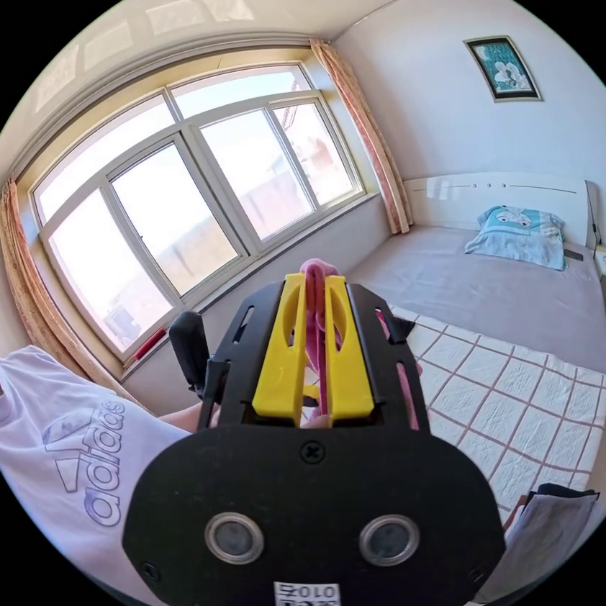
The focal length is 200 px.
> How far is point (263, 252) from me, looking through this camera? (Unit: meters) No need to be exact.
1.78 meters.
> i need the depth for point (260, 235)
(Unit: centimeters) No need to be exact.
180 centimeters.
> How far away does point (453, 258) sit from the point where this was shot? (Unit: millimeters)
1311 millimeters.
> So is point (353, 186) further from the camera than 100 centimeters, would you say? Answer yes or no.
Yes.
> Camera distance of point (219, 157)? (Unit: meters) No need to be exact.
1.45 meters.
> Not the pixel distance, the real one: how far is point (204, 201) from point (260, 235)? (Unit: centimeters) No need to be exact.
60 centimeters.
